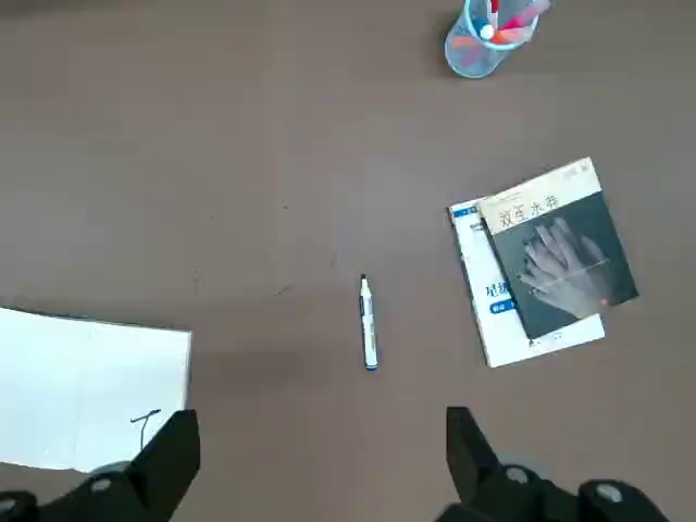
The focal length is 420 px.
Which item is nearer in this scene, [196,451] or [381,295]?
[196,451]

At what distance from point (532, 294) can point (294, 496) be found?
17.60 inches

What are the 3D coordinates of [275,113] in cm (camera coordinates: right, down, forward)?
(-10.4, -21.0, 59.1)

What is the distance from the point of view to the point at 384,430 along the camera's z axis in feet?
1.992

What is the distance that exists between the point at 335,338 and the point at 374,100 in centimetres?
34.3

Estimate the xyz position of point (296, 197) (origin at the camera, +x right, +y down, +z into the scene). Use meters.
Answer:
(-0.075, -0.093, 0.595)

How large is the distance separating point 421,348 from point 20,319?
1.844 ft

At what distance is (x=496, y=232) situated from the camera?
58.0 centimetres

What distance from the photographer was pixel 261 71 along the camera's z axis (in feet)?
1.931

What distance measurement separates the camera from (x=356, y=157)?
1.955ft

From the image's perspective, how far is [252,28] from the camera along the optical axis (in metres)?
0.587

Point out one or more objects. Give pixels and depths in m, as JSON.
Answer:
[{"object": "marker", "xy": [368, 323], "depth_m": 0.596}, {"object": "notebook", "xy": [87, 393], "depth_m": 0.583}]

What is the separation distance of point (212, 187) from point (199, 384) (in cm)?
28.1

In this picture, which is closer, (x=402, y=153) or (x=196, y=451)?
(x=196, y=451)

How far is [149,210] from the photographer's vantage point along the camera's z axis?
59.1cm

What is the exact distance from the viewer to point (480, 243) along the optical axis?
23.36 inches

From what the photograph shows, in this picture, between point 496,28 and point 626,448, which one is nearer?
point 496,28

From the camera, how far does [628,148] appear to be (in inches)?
23.80
